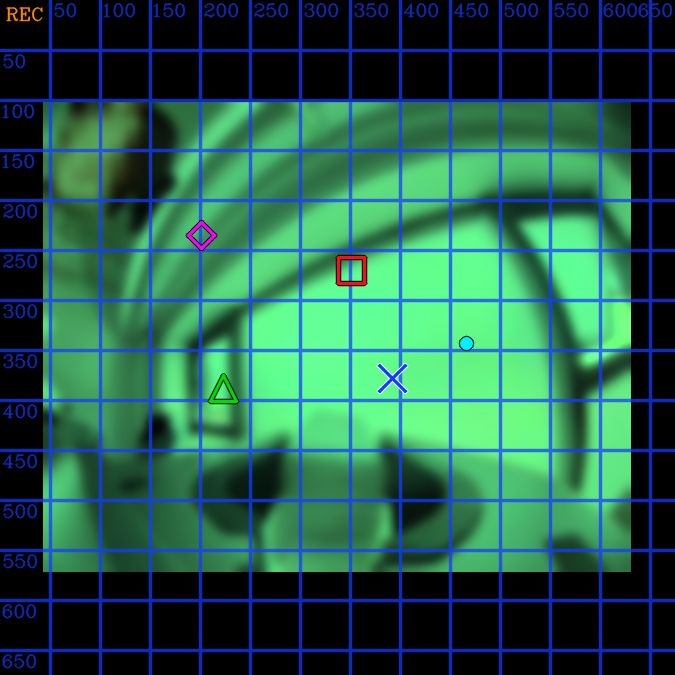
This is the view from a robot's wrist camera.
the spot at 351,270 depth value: 0.893 meters
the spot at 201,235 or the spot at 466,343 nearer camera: the spot at 466,343
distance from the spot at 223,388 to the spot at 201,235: 1.274 meters
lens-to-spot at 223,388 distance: 1.387 meters
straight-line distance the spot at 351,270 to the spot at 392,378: 0.584 meters
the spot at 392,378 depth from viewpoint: 0.691 meters
